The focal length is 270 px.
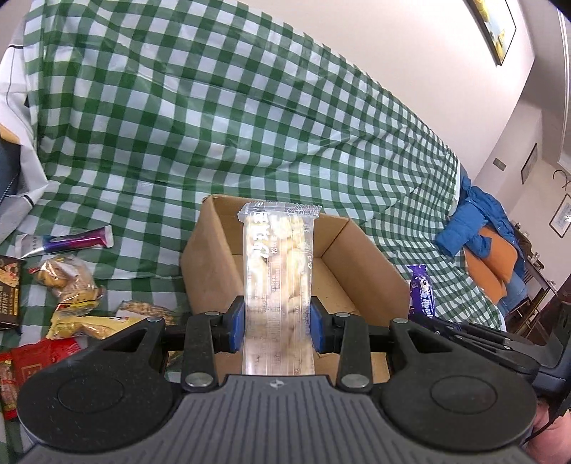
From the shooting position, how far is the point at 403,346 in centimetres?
7.2

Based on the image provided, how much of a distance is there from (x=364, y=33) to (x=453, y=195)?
3.121 ft

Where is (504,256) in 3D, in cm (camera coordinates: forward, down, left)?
(98.5, 9.0, -115.1)

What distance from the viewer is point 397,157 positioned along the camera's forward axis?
0.818 m

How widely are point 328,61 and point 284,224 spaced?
0.631 meters

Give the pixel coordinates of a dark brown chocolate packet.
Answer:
(9, 292)

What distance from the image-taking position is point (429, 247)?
1013 mm

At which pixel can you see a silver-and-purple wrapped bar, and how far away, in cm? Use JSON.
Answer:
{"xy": [67, 243], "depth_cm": 28.6}

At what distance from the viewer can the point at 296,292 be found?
13.1 cm

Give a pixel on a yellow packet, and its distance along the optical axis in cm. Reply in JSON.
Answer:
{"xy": [85, 323], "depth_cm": 20.4}

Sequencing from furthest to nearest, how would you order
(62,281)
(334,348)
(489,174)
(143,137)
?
(489,174)
(143,137)
(62,281)
(334,348)

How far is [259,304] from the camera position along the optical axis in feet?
0.424

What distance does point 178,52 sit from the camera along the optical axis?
0.395 m

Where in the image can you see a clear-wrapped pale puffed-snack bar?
(277,281)

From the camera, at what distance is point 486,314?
2.584ft

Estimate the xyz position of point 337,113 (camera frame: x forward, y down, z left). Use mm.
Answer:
(637, -332, -156)

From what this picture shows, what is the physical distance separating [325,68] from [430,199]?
802 millimetres

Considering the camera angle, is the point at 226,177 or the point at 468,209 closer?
the point at 226,177

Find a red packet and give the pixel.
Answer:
(36, 361)

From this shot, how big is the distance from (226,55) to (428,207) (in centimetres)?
103.7

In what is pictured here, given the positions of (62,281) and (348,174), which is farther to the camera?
(348,174)

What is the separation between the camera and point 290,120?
58.6cm
